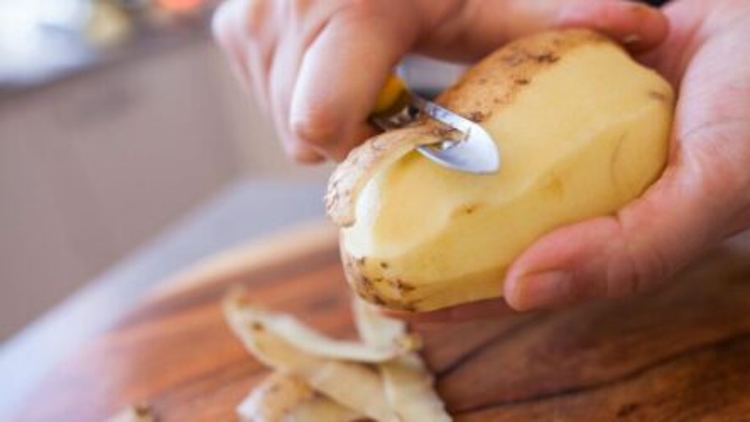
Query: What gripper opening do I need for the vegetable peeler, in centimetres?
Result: 1.6
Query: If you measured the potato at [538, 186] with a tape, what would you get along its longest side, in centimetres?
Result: 11.6
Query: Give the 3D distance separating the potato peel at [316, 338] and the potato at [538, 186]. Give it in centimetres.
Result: 13.0
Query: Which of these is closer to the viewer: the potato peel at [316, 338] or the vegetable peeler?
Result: vegetable peeler
